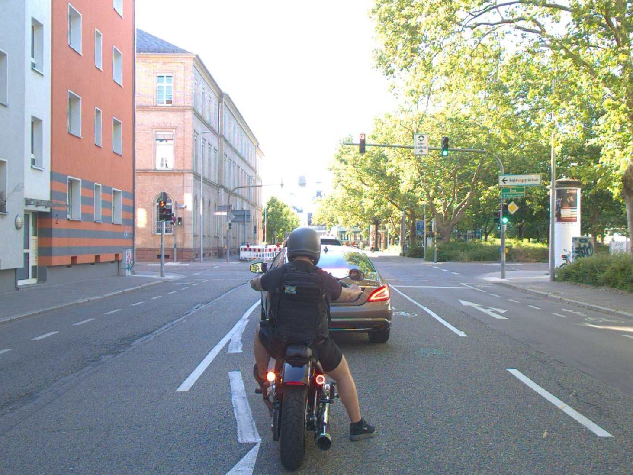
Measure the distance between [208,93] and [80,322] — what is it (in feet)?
143

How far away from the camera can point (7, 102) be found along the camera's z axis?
18.9 meters

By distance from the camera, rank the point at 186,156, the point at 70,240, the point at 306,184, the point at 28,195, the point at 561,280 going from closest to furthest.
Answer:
the point at 28,195 → the point at 70,240 → the point at 561,280 → the point at 186,156 → the point at 306,184

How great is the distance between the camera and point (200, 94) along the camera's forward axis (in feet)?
169

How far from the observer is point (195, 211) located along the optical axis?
50.8 metres

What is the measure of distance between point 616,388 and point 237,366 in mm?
4402

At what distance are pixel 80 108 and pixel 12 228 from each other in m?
6.87

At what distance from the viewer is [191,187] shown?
48.4 metres

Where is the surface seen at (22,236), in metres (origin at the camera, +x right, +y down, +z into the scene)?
(-8.23, -0.03, 19.77)

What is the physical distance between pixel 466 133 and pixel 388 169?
499 inches

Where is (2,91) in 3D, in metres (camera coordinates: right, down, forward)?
(-8.40, -3.72, 18.92)

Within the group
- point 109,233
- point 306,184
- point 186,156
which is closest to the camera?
point 109,233

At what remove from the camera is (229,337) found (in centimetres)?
1136

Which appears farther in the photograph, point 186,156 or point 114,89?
point 186,156

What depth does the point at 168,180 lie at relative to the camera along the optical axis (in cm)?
4844

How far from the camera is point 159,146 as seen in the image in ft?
160

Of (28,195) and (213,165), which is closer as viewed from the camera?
(28,195)

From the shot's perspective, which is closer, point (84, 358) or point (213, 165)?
point (84, 358)

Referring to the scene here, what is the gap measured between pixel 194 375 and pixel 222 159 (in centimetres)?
5374

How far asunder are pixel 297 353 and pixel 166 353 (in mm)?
5476

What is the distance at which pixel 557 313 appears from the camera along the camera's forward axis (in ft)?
51.8

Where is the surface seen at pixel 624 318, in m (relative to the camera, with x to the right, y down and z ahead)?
(6.62, 1.67, 14.81)

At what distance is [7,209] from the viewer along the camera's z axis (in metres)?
18.9
